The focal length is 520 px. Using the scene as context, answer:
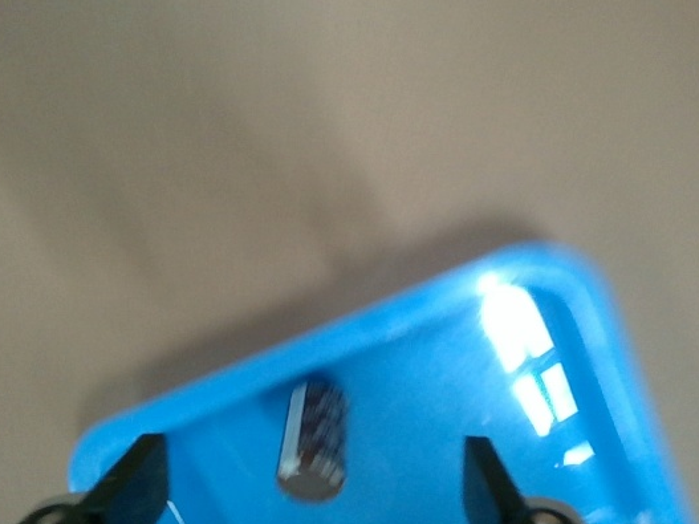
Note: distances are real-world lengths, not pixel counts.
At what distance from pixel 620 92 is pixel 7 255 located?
0.294 meters

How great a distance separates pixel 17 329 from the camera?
25.4 cm

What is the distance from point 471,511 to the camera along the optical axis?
0.457 ft

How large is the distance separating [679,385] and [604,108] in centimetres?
14.0

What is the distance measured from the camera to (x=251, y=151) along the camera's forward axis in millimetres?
234

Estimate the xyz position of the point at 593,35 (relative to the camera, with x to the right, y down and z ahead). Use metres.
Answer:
(0.104, -0.097, 0.220)

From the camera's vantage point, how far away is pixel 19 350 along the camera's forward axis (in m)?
0.256

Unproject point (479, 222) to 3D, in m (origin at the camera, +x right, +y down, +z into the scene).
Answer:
(0.060, -0.018, 0.237)

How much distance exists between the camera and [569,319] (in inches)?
8.62

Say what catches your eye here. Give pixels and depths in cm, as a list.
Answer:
- blue tray (584,345): 21.6 cm

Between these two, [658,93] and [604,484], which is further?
[604,484]

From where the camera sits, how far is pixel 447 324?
0.244m

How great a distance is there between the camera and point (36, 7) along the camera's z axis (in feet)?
0.735

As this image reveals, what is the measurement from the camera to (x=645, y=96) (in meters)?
0.224

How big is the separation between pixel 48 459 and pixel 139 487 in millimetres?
181

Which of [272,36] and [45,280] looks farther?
[45,280]

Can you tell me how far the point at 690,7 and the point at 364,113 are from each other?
0.471 ft
